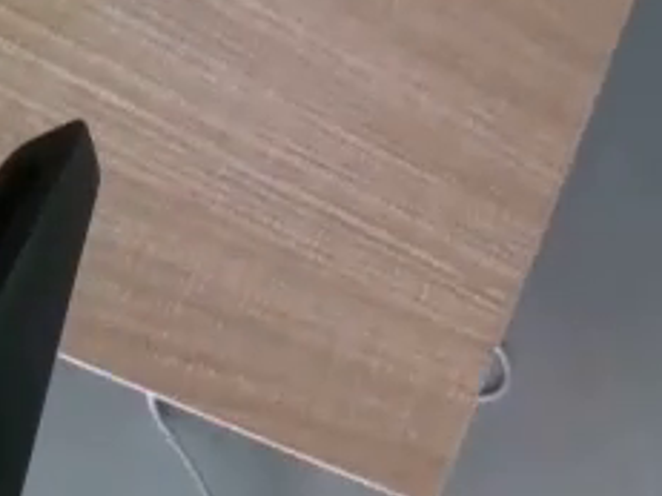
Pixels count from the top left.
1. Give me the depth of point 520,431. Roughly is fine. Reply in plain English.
That's 46 inches.
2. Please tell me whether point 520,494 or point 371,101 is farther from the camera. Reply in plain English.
point 520,494
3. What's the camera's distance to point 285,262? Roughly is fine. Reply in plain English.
Its depth is about 12 inches.
